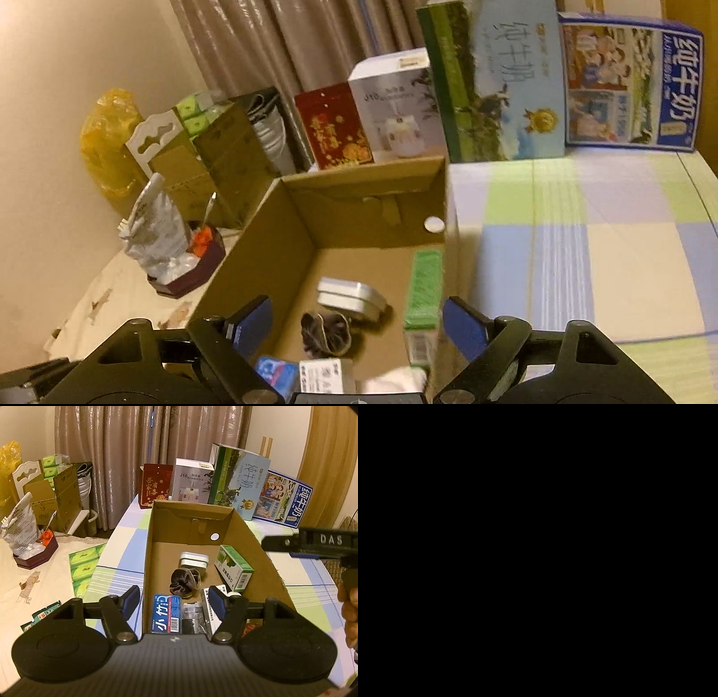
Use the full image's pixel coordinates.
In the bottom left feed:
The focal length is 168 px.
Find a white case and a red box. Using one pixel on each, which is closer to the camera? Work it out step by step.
White case: at (193, 563), depth ~ 34.5 cm
Red box: at (154, 486), depth ~ 56.4 cm
Compare the depths: 34.5 < 56.4
Closer to the camera: white case
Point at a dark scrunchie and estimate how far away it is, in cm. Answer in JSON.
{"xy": [184, 581], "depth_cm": 32.3}
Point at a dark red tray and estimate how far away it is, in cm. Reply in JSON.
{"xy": [35, 558], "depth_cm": 63.1}
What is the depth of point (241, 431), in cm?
112.3
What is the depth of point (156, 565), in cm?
40.1
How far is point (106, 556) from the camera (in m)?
0.406
